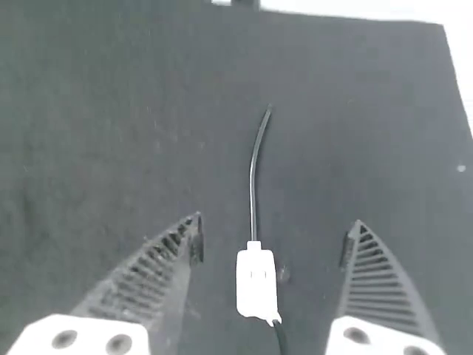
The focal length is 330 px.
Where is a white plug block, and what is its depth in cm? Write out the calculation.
Position in the image: (256, 295)
Edges: (250, 241), (259, 318)
Size in pixels = sqrt((259 - 250)**2 + (318 - 241)**2) = 78 px
Actual size ~ 6.2 cm
Depth = focal length * actual size / size in pixels = 330 * 6.2 / 78 = 26.2 cm
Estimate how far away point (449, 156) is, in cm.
38.4
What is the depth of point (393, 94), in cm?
38.7
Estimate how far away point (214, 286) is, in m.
0.282
